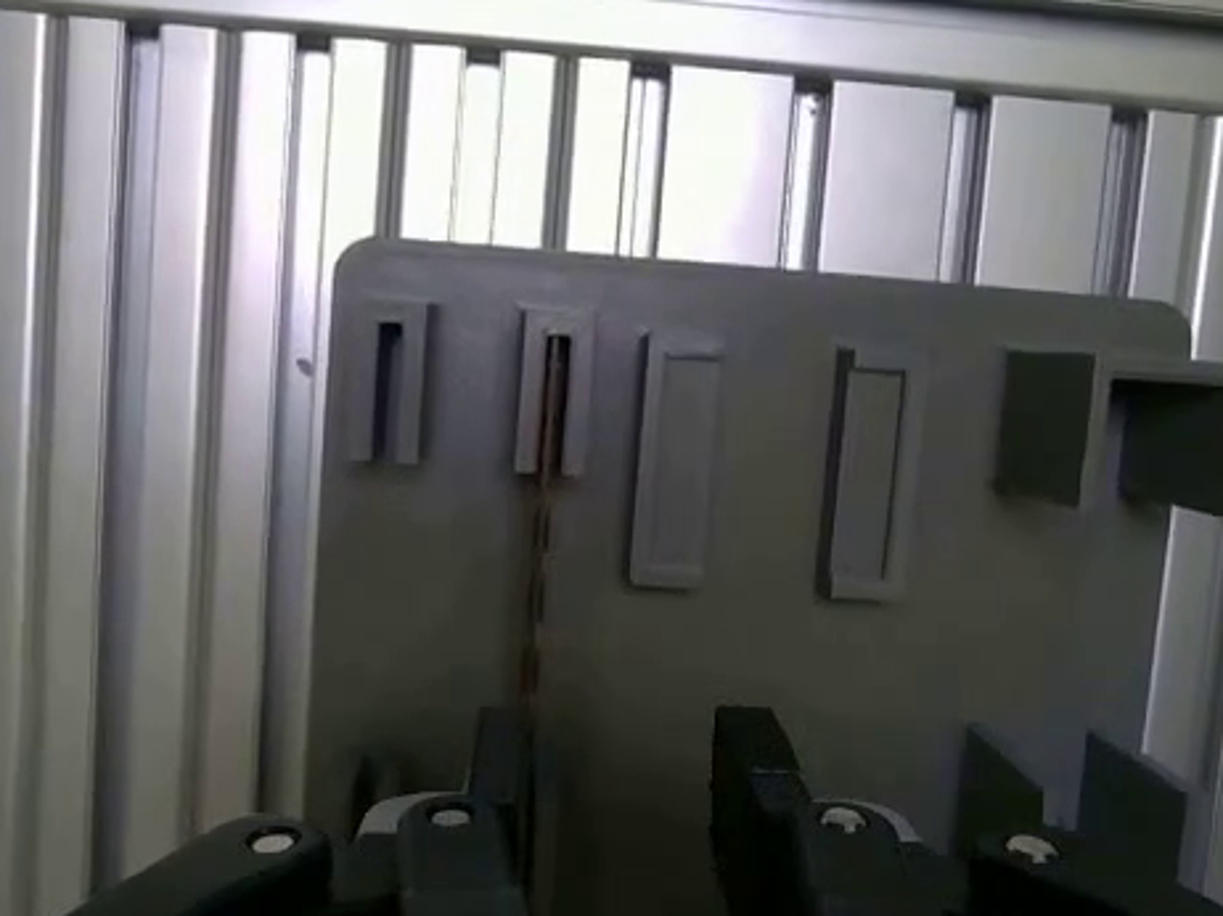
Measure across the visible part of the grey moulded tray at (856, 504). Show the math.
Actual size ≈ 20.6 cm
Edges: (317, 613), (1148, 678)
Size in pixels = sqrt((1148 - 317)^2 + (678 - 613)^2) = 834 px
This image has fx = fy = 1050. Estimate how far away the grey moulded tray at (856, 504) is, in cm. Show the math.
Distance from the camera = focal length * actual size / size in pixels = 1050 * 20.6 / 834 = 25.9 cm
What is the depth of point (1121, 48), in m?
0.253
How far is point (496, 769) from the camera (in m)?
0.130
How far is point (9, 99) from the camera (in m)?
0.242
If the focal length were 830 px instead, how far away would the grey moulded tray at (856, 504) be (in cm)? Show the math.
Distance from the camera = focal length * actual size / size in pixels = 830 * 20.6 / 834 = 20.5 cm
